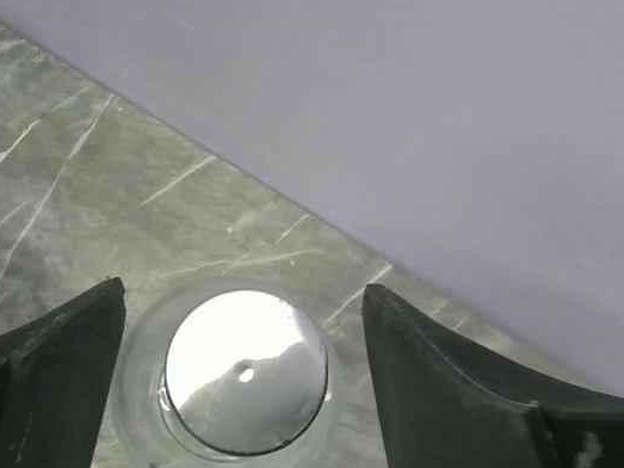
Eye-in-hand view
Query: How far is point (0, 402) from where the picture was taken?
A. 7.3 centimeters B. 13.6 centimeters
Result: A
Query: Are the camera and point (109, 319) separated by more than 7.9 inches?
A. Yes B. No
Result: B
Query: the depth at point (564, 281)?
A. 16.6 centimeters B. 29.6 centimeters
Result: B
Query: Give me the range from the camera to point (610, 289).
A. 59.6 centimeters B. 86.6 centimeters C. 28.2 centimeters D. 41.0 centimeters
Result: C
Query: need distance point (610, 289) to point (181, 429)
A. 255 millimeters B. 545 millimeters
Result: A
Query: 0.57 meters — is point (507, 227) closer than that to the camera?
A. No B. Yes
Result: B
